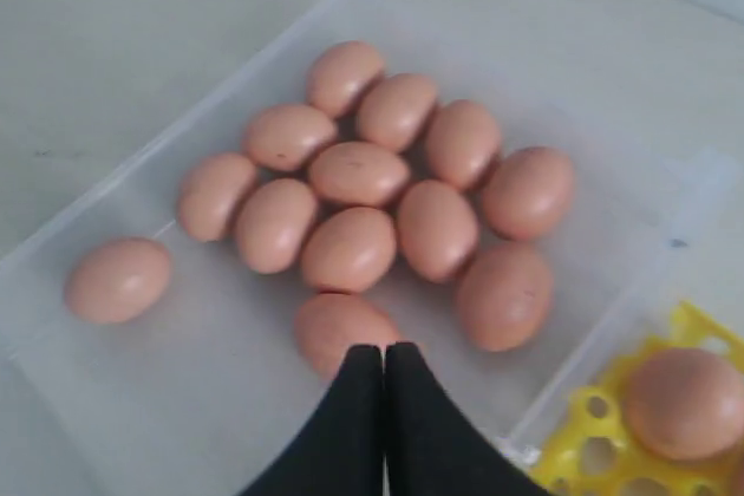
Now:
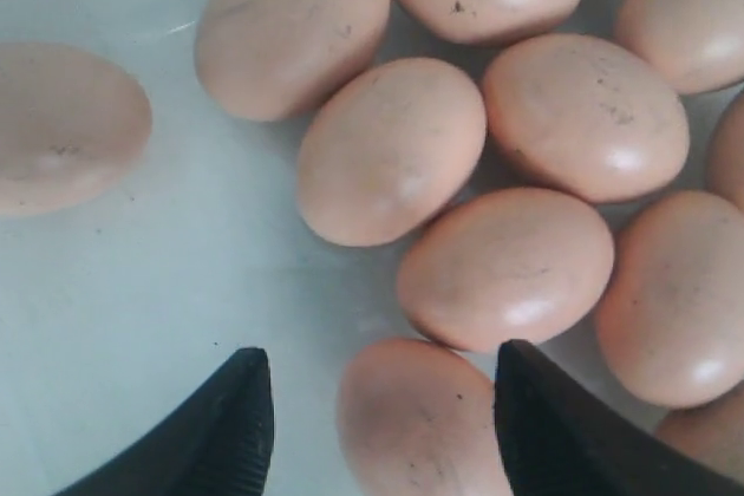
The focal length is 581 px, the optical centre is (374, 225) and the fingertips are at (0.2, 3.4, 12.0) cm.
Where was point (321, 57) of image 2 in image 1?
[231, 197]
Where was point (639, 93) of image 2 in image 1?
[368, 156]
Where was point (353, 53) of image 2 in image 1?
[242, 190]
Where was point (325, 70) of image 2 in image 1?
[234, 202]
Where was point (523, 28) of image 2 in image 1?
[313, 152]
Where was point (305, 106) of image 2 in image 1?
[231, 222]
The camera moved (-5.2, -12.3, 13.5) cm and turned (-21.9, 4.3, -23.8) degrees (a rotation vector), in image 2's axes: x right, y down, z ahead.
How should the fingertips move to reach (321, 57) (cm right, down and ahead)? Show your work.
Same point in image 1: (231, 197)
Lens distortion: small
With the camera's turn undone = (231, 197) rotated by (21.9, -4.3, 23.8) degrees = (242, -115)
Parallax in y = -115 - 57 = -172 px
Pixels from centre = -115 - 225 = -340 px
Depth = (focal length · move down - pixels from centre · move ahead) / parallax = (581 · (-12.3) - (-340) · 13.5) / (-172) = (-7146.3 - (-4590)) / (-172) = -2556.3 / (-172) = 14.9 cm
Right of the camera = (x - centre x) · depth / focal length = (321 - 374) · 14.9 / 581 = -1.4 cm
Down from the camera = (y - centre y) · depth / focal length = (57 - 225) · 14.9 / 581 = -4.3 cm
From the fingertips = (right, down, depth) - fingertips = (-1.4, -4.3, 14.9) - (0.2, 3.4, 12.0) = (-1.6, -7.7, 2.9) cm
If I closed now, would that point be between the fingertips? no
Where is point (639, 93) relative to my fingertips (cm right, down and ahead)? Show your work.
Same point in image 1: (368, 156)
Lens distortion: small
With the camera's turn undone = (368, 156) rotated by (21.9, -4.3, 23.8) degrees = (404, -92)
Parallax in x = 404 - 639 = -235 px
Pixels from centre = 404 - 374 = 30 px
Depth = (focal length · move right - pixels from centre · move ahead) / parallax = (581 · (-5.2) - 30 · 13.5) / (-235) = (-3021.2 - 405) / (-235) = -3426.2 / (-235) = 14.6 cm
Right of the camera = (x - centre x) · depth / focal length = (639 - 374) · 14.6 / 581 = 6.7 cm
Down from the camera = (y - centre y) · depth / focal length = (93 - 225) · 14.6 / 581 = -3.3 cm
From the fingertips = (right, down, depth) - fingertips = (6.7, -3.3, 14.6) - (0.2, 3.4, 12.0) = (6.5, -6.7, 2.6) cm
If I closed now, would that point be between the fingertips? no
